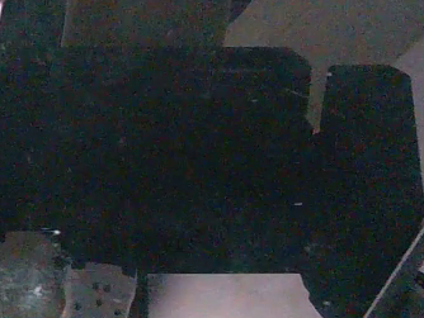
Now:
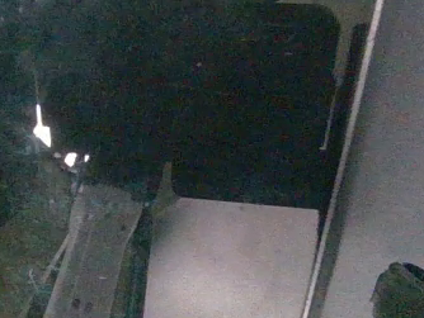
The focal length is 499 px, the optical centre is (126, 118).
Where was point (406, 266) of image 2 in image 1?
on the gripper
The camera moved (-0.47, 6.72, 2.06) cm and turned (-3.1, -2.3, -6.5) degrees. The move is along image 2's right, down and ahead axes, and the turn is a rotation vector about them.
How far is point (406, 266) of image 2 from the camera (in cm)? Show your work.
Same point in image 1: it moves with the camera, so can't triangulate
Depth: about 8.7 cm
